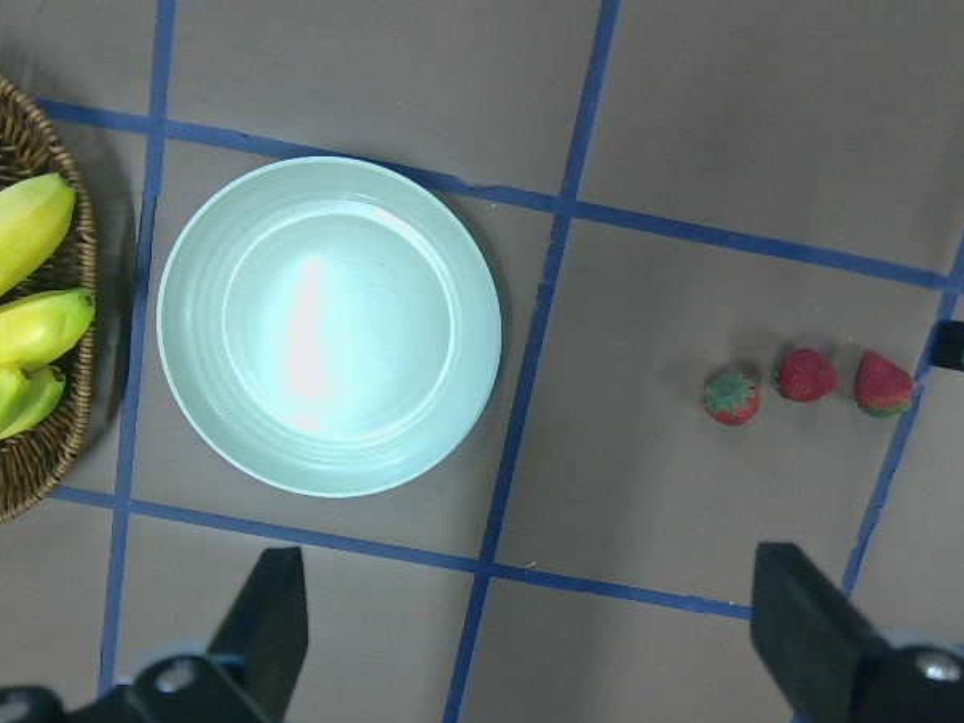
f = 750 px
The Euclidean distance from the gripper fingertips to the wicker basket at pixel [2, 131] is 41 cm.
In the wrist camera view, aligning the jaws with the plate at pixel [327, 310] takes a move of 10 cm left and 2 cm up.
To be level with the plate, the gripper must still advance 29 cm.
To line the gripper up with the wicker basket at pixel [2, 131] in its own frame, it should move 28 cm left and 12 cm up.
